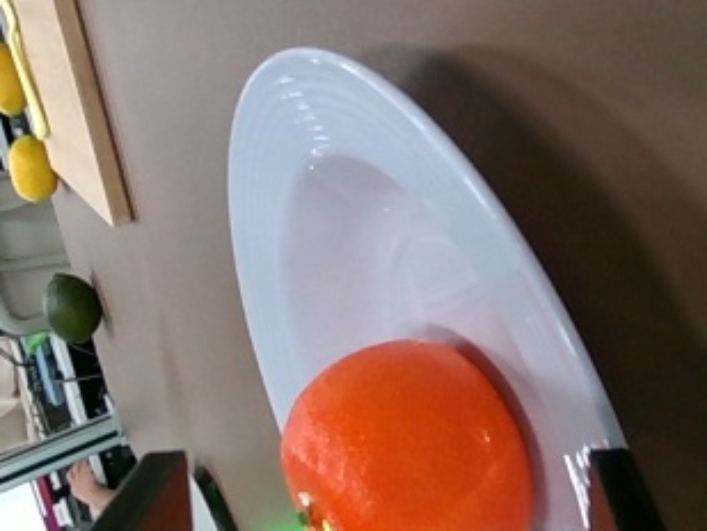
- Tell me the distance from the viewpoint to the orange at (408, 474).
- 0.230 meters
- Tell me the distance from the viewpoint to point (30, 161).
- 1.058 meters
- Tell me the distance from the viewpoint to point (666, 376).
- 0.191 meters
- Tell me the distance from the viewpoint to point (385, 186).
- 0.249 meters
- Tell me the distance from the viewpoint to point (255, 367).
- 0.524 meters
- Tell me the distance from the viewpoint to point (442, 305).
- 0.260 meters
